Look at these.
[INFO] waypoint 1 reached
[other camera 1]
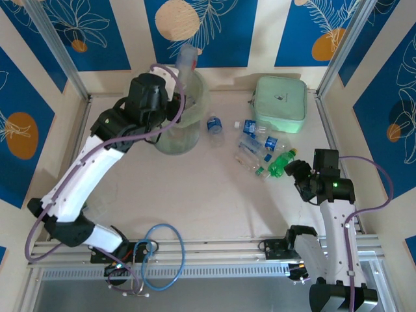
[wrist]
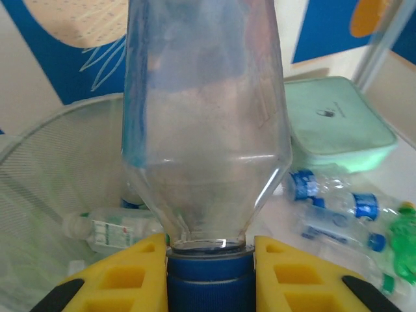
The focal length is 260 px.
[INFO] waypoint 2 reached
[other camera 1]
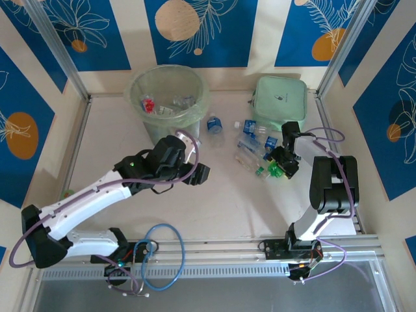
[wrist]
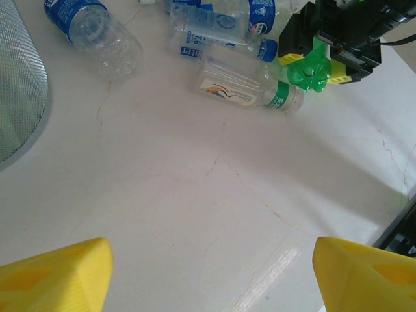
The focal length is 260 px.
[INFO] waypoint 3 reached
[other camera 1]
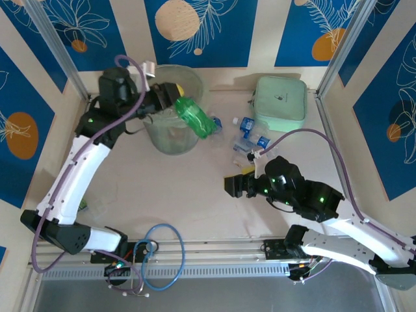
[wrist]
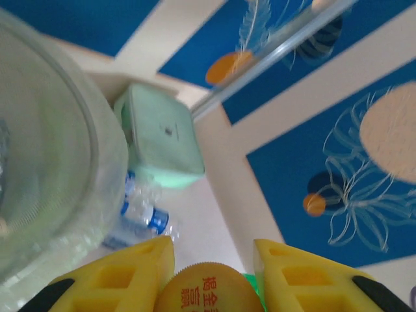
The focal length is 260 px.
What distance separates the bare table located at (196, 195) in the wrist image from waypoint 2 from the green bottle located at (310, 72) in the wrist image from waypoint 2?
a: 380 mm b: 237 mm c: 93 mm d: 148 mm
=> b: 237 mm
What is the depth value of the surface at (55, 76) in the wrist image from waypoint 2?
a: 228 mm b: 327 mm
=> b: 327 mm
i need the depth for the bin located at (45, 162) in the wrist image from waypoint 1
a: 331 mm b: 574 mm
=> a: 331 mm
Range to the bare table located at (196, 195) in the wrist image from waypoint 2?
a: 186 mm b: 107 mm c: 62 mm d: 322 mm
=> d: 322 mm
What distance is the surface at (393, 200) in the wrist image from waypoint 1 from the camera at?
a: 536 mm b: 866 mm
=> a: 536 mm
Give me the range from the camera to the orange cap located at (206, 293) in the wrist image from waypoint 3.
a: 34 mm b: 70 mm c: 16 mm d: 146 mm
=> b: 70 mm
